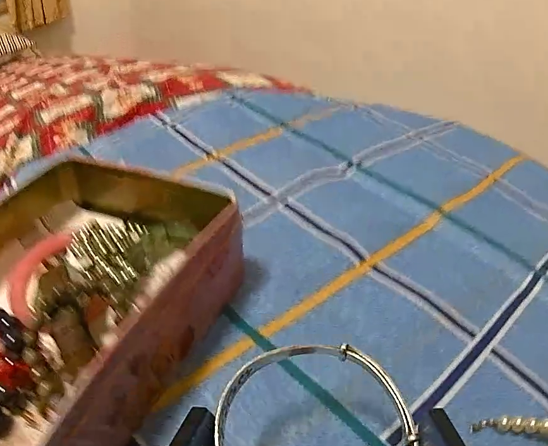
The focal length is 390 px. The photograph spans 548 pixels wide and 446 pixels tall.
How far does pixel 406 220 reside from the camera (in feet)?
0.799

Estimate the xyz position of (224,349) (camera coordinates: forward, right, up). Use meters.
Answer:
(0.171, -0.024, -0.057)

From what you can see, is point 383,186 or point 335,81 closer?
point 383,186

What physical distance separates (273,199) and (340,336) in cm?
11.5

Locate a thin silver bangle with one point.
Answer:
(315, 442)

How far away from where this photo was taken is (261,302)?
0.636ft

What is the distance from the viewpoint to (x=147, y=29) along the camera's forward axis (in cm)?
198.8

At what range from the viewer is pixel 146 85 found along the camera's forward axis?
1.641ft

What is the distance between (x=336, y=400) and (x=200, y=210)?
0.386 feet

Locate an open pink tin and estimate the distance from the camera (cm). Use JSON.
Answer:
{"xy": [160, 353], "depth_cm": 14.6}

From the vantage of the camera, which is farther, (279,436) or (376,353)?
(376,353)

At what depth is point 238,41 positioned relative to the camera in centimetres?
161.8

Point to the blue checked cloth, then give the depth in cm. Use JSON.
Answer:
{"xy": [438, 271], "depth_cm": 20.7}

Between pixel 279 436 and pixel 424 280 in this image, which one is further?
pixel 424 280

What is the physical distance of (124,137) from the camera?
341 millimetres

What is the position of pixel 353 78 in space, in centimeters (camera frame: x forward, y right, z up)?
(134.3, 27.0, 54.3)

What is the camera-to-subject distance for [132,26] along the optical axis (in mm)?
2067

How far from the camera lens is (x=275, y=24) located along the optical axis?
1.449 meters

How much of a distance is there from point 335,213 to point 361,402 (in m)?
0.129

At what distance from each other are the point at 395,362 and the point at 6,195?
0.245 metres
